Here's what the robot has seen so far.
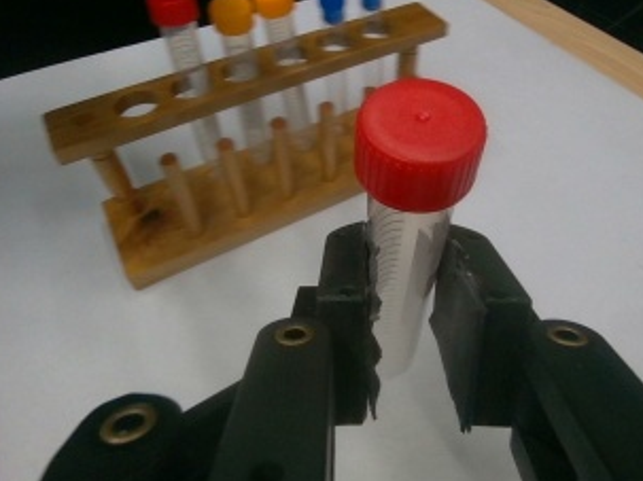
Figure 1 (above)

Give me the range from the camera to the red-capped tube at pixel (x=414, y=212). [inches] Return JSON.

{"estimate_in": 2.4}

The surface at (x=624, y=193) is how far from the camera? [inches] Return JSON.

{"estimate_in": 12.0}

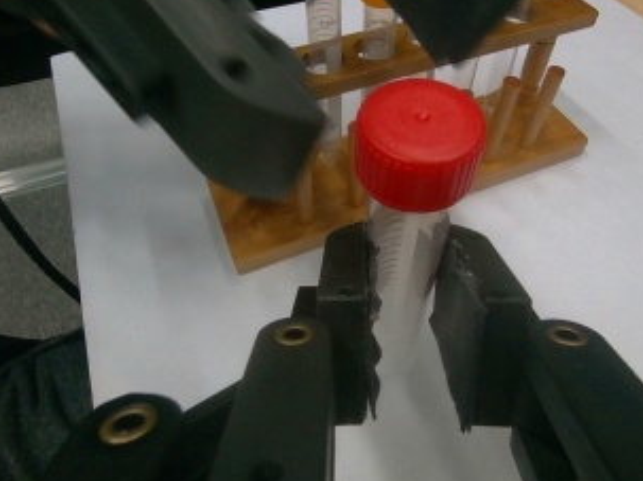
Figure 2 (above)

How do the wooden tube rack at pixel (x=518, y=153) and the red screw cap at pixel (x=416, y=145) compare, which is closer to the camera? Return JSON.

{"estimate": "red screw cap"}

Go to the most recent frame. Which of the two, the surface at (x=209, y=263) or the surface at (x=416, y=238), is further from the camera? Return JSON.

{"estimate": "surface at (x=209, y=263)"}

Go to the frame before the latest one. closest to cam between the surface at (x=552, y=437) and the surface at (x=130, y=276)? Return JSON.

{"estimate": "surface at (x=552, y=437)"}

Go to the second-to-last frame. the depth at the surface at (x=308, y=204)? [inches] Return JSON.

{"estimate_in": 11.7}

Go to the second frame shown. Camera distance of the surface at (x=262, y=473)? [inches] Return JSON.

{"estimate_in": 1.9}

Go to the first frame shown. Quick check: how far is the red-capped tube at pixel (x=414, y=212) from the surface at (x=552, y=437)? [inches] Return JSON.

{"estimate_in": 1.5}

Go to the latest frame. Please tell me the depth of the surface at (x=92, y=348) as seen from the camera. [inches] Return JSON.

{"estimate_in": 9.4}

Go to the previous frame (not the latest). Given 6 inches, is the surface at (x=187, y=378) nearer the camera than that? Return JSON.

{"estimate": false}

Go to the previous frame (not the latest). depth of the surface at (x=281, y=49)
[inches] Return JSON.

{"estimate_in": 10.3}

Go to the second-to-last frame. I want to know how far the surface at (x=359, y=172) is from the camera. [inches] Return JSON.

{"estimate_in": 2.4}

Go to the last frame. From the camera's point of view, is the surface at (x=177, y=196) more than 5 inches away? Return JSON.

{"estimate": true}

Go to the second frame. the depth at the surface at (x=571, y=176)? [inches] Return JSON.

{"estimate_in": 11.4}

